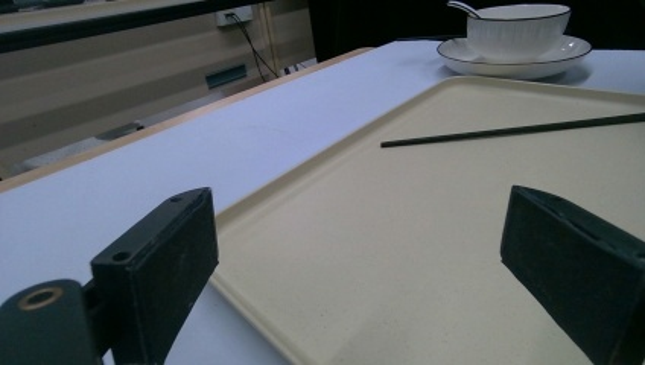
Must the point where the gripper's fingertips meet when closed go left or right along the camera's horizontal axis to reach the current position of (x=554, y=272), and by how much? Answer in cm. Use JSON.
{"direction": "right", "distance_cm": 4.5}

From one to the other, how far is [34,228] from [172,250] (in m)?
0.277

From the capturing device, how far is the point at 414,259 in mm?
189

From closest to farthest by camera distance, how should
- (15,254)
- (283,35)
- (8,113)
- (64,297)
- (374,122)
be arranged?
(64,297) → (15,254) → (374,122) → (8,113) → (283,35)

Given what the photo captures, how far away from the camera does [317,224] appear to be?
0.738 ft

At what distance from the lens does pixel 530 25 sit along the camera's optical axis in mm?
368

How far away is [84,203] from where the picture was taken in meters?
0.287

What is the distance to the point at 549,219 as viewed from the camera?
0.078 m

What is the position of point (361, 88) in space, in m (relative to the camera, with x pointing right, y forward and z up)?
(0.052, 0.448, 0.127)

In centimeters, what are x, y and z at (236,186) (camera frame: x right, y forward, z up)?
(-7.3, 28.0, -0.3)

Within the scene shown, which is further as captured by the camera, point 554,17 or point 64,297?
point 554,17

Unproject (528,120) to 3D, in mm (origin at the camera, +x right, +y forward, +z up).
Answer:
(194, 309, 58)

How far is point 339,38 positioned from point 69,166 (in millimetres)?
1202

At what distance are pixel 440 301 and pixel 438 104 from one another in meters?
0.261

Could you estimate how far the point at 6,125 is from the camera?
1.040 metres

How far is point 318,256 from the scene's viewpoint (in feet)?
0.658

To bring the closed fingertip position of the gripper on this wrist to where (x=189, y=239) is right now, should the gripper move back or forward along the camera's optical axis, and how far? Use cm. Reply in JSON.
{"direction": "back", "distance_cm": 3.4}

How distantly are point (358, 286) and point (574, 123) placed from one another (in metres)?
0.253

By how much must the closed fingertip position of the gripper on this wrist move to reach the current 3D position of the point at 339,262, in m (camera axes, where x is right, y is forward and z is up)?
(0.001, 0.081, -0.039)

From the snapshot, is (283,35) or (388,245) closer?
(388,245)

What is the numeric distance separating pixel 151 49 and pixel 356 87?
1087 millimetres

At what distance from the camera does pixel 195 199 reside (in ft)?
0.279

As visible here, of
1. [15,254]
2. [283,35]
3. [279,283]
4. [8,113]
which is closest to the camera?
[279,283]

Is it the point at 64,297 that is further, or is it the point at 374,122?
the point at 374,122

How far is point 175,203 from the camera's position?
0.276ft

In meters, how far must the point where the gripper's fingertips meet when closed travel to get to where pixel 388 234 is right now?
0.103

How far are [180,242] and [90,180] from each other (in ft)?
1.036
